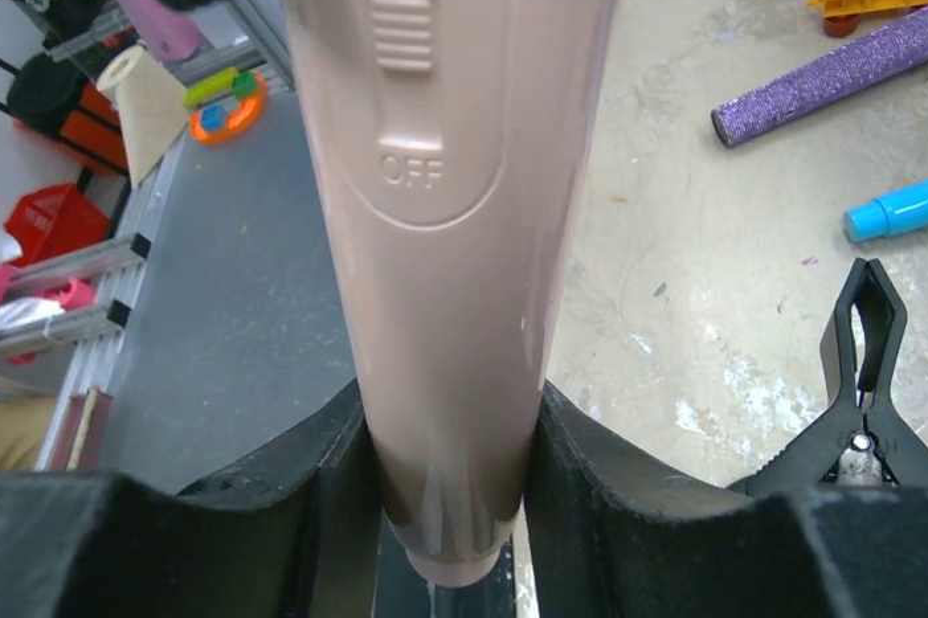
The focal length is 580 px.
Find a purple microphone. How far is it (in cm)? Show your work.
Pixel: (924, 35)
Endpoints: (852, 41), (874, 84)
Size in pixels = √((874 − 852)² + (84 − 41)²) = 48 px
True size ≈ 4.0 cm
Depth = focal length × true size / size in pixels = 580 × 4.0 / 48 = 48.3 cm
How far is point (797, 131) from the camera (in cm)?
50.2
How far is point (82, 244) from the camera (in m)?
2.420
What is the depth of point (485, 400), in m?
0.088
